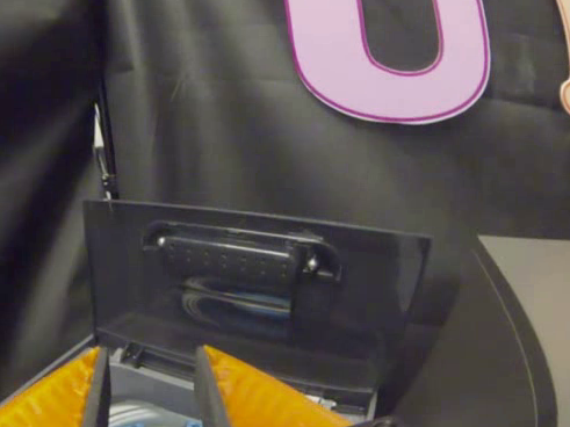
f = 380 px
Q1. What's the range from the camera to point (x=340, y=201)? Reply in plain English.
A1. Depth: 51.6 cm.

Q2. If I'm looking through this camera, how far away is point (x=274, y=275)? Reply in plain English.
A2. About 31.9 cm from the camera.

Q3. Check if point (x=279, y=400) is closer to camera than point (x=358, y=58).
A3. Yes.

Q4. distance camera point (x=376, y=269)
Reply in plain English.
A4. Estimated at 31.0 cm.

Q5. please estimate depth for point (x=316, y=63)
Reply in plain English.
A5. Roughly 46.4 cm.

